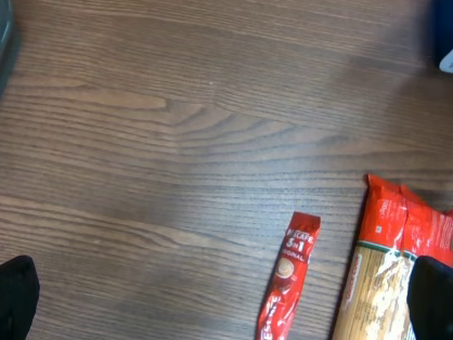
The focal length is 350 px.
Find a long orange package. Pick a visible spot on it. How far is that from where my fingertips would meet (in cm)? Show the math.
Where the fingertips would meet: pixel (215, 276), depth ≈ 9.5 cm
Long orange package: pixel (275, 318), depth ≈ 30.5 cm
Forward = object depth − fingertip depth = 30.5 − 9.5 = 21.0 cm
Right of the fingertips ≈ 5.1 cm
Down from the fingertips ≈ 11.2 cm
Distance = √(forward² + right² + down²) = √(21.0² + 5.1² + 11.2²) = 24.3 cm
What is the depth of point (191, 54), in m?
0.366
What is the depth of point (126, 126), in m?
0.346
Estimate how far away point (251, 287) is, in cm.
32.0
